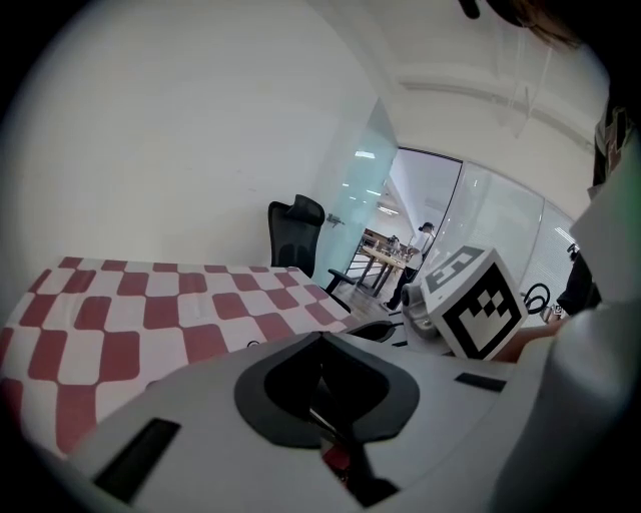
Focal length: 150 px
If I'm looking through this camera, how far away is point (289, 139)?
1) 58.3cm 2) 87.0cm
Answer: 2
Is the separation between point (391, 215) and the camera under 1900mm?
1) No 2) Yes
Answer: 1
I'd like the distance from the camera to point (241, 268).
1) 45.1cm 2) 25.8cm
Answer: 1
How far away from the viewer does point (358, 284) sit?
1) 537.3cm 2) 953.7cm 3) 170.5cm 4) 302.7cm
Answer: 4
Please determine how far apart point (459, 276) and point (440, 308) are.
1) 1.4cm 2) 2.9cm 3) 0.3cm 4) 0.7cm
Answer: 2
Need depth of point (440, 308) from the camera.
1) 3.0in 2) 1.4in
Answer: 1
